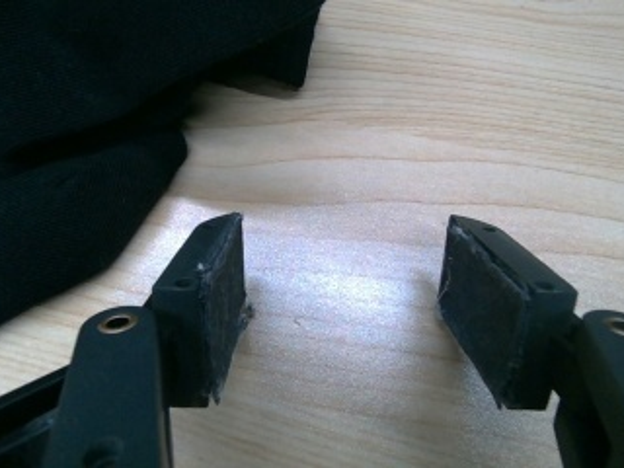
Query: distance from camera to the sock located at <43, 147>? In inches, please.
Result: 4.4 inches
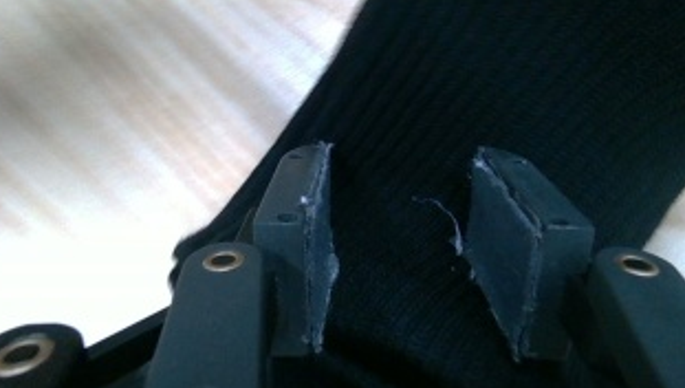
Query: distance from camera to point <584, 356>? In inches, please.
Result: 2.5 inches
